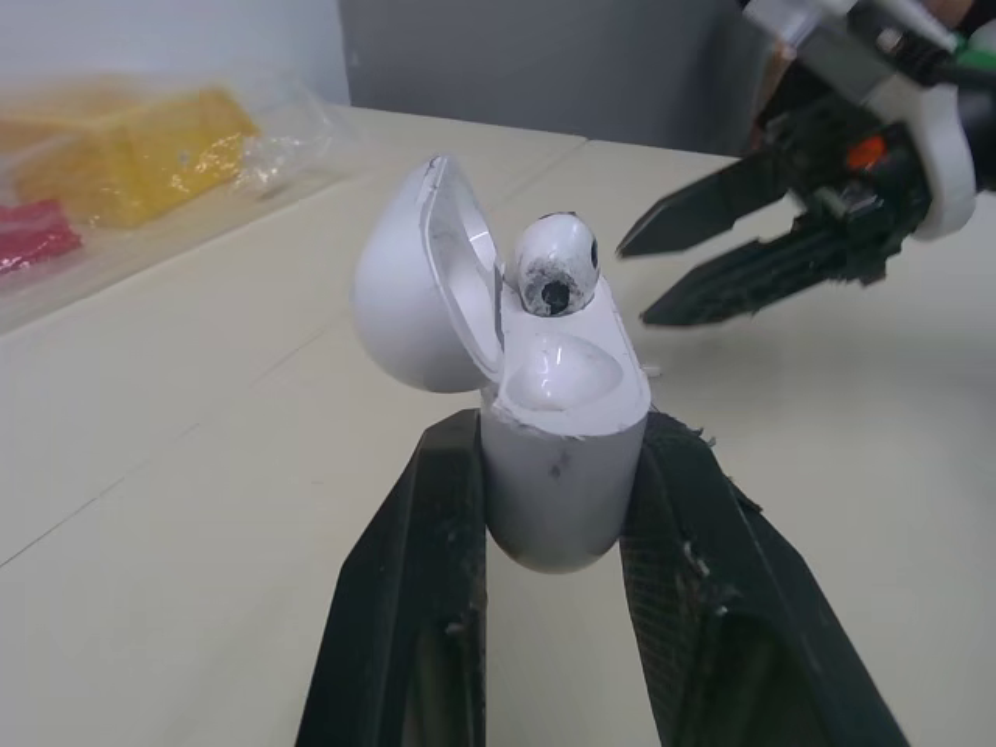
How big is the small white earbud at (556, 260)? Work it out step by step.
Real size ~ 1.4 cm
Endpoints: (556, 213), (556, 316)
Size in pixels = 316 - 213 = 103 px
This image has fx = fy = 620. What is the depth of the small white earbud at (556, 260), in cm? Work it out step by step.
Depth = focal length * real size / size in pixels = 620 * 1.4 / 103 = 8.4 cm
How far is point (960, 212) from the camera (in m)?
0.191
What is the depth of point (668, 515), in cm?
6.5
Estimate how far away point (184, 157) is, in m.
0.460
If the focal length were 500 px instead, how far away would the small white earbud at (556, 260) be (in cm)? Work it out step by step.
Depth = focal length * real size / size in pixels = 500 * 1.4 / 103 = 6.8 cm
